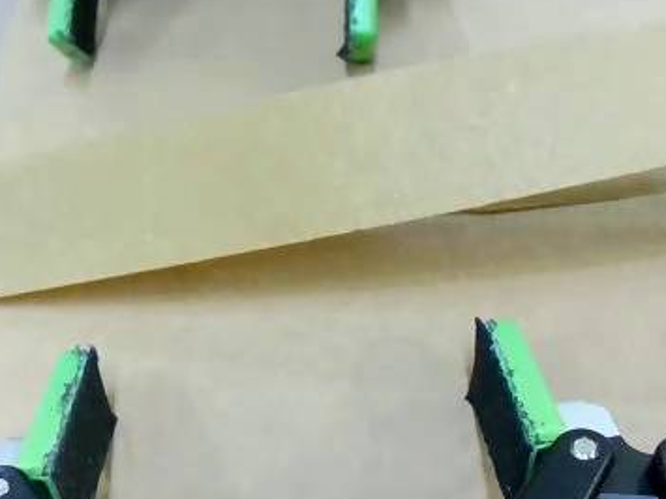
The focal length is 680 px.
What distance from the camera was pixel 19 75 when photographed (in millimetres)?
214

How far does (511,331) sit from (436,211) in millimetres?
43

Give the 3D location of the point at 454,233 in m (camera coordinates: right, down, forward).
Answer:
(0.032, -0.004, 0.181)

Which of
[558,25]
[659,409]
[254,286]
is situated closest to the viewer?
[659,409]

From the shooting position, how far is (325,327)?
16.7cm

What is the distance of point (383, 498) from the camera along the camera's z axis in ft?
0.476

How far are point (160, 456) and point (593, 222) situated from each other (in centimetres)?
12.4

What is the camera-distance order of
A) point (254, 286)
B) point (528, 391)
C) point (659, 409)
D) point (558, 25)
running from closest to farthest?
point (528, 391), point (659, 409), point (254, 286), point (558, 25)

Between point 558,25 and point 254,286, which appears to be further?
point 558,25

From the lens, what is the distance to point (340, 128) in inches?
7.06

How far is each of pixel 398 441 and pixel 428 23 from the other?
0.140 meters

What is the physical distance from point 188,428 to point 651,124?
13.4cm

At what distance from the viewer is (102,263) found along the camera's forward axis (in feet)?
0.565

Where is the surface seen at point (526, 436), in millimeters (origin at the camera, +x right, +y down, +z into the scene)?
(32, 31, 109)

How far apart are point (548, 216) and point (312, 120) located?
0.070m

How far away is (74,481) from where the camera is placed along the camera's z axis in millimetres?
114

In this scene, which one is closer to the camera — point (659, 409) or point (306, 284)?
point (659, 409)

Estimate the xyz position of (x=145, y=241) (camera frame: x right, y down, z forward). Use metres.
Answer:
(-0.048, -0.002, 0.173)

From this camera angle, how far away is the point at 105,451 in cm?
14.2

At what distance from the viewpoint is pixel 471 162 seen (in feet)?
0.561

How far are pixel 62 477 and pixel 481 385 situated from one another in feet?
0.279

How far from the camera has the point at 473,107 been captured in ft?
0.579

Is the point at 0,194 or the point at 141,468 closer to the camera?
the point at 141,468
